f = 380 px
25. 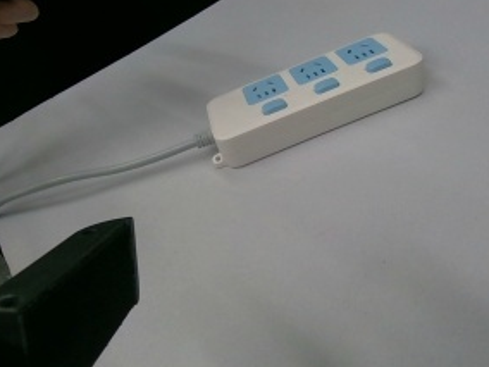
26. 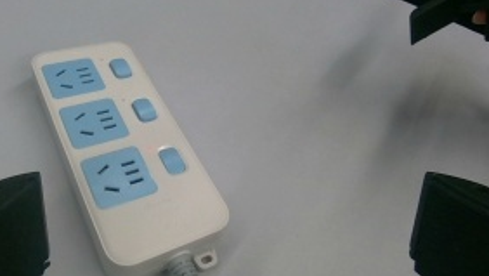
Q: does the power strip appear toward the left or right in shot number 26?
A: left
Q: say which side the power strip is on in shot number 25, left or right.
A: right
